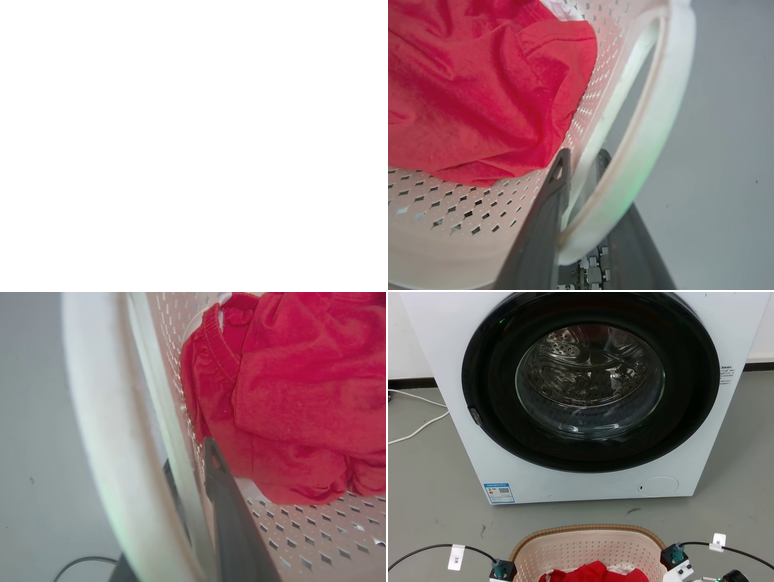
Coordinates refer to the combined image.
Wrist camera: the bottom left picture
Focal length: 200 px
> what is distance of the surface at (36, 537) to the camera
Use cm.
42 centimetres
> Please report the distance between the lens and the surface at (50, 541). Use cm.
42 centimetres
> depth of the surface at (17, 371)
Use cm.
41 centimetres
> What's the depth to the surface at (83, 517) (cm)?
40 centimetres
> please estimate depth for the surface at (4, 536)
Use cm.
42 centimetres
